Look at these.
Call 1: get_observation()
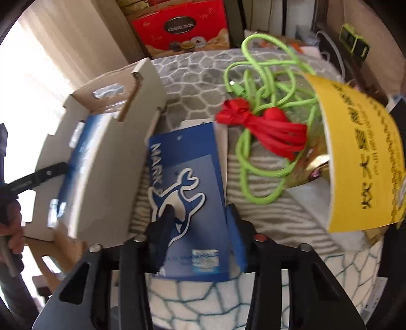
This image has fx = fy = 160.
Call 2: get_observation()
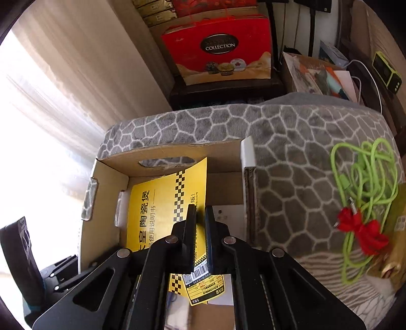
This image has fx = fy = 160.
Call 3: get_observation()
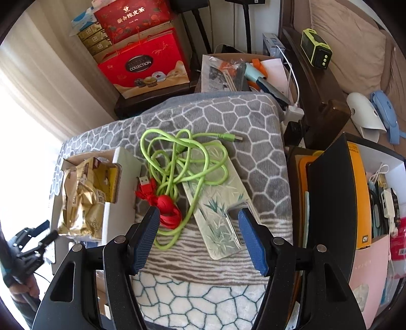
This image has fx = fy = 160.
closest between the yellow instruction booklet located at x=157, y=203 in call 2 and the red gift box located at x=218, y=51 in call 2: yellow instruction booklet
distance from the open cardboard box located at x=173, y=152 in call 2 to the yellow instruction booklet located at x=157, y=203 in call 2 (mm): 63
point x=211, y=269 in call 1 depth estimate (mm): 116
